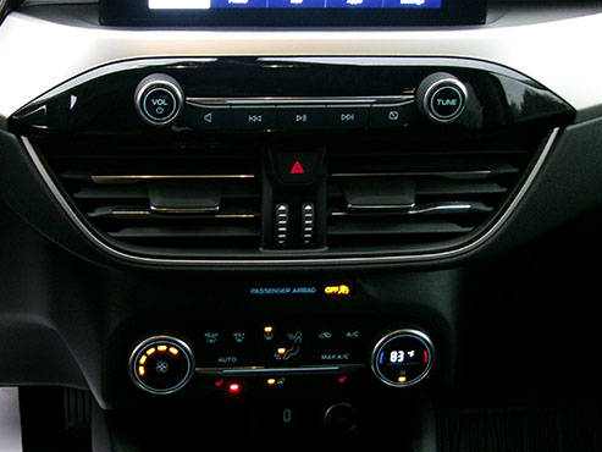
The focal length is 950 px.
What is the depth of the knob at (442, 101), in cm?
56.5
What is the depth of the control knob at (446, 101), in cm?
56.5
